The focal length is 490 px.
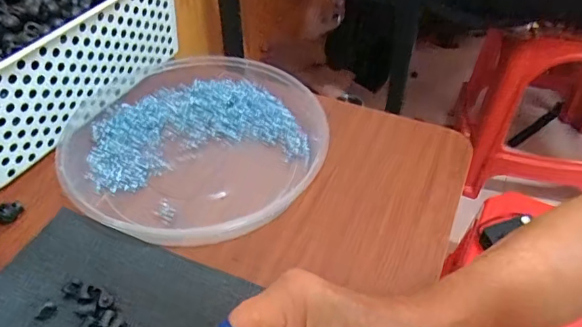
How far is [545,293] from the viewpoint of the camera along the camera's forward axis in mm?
280

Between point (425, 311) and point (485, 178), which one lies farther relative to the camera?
point (485, 178)

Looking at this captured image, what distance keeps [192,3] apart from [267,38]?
34.7 centimetres

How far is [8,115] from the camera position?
406 mm

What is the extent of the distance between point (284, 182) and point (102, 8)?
23.3 cm

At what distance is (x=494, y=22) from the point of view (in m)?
0.936

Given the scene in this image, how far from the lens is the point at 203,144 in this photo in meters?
0.471

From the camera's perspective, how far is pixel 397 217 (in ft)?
1.385

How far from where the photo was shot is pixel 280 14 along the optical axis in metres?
1.204

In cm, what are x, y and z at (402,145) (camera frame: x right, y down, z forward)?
(11.0, -1.8, 48.1)

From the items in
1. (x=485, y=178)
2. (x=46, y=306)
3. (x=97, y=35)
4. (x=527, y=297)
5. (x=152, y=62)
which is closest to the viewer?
(x=527, y=297)

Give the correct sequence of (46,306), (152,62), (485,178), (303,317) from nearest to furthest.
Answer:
(303,317), (46,306), (152,62), (485,178)

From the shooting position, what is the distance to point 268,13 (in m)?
1.211

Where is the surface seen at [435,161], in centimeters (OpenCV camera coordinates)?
(13.9, -0.2, 46.8)

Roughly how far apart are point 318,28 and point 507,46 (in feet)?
1.591

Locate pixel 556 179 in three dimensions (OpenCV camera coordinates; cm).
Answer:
(56.8, 3.4, 104.6)

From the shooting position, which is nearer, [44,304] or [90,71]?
[44,304]

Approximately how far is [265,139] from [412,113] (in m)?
1.219

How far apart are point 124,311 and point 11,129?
0.645 ft

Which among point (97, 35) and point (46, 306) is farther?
point (97, 35)

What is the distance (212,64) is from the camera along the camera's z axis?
20.56 inches

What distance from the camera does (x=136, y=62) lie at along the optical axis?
526 millimetres

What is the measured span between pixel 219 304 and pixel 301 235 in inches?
3.71
